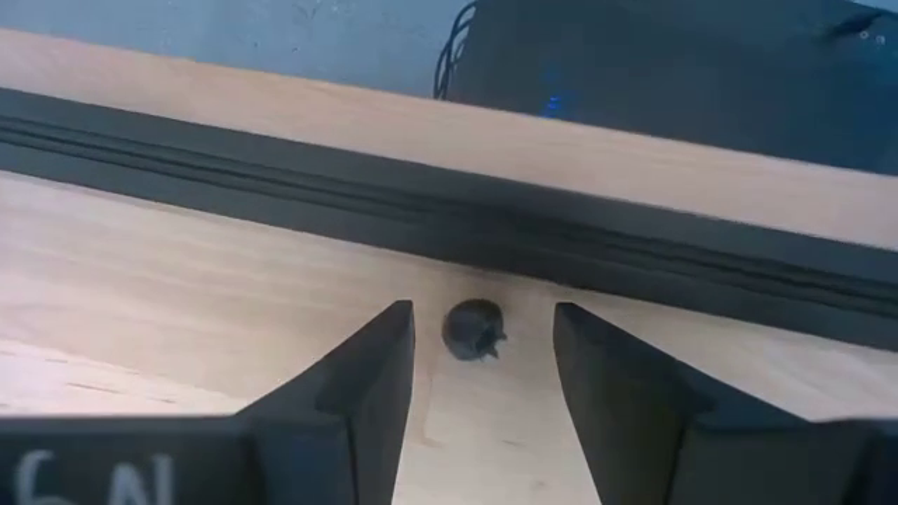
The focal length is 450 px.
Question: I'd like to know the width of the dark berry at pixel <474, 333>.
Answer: ~15 millimetres

